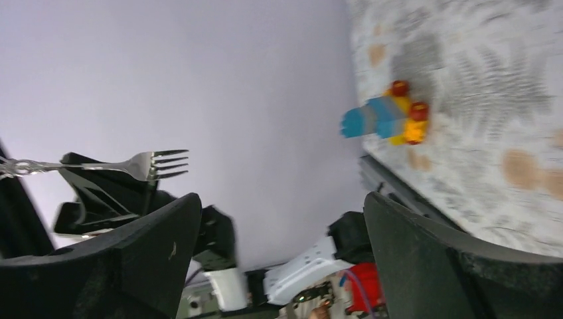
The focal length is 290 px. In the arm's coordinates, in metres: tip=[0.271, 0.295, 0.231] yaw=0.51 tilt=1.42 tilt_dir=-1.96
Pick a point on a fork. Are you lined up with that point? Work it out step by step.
Fork: at (141, 166)
Where the gripper would land if lowered straight down: right of the image
Gap right in the image ≈ -0.049 m
Gap up in the image ≈ -0.151 m
Image right, in the arm's axes = (cos(yaw), sin(yaw)) = (cos(0.51), sin(0.51)) = (0.873, 0.488)
Image up, in the arm's axes = (-sin(yaw), cos(yaw)) = (-0.488, 0.873)
Move = gap right × image right + gap up × image up = -0.049 × (0.873, 0.488) + (-0.151) × (-0.488, 0.873) = (0.031, -0.156) m
Goal = tip + move = (0.271, 0.295) + (0.031, -0.156) = (0.302, 0.139) m
Distance to move = √(0.031² + (-0.156)²) = 0.159 m
Lined up (within 0.02 m)? 0.159 ≥ 0.02, so no
